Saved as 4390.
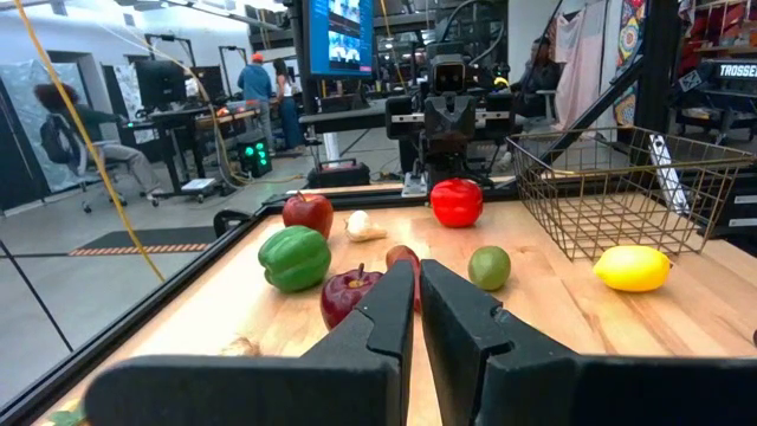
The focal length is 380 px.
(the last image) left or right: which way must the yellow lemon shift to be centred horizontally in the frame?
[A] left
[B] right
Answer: A
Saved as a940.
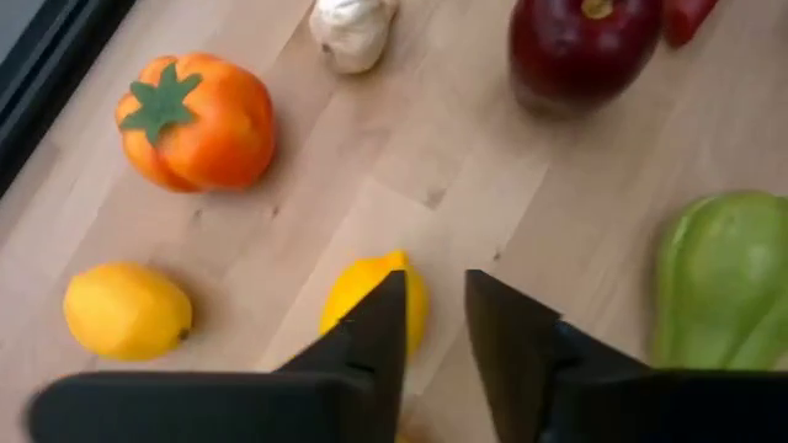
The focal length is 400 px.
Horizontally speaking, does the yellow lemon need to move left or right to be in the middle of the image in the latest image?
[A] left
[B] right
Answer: B
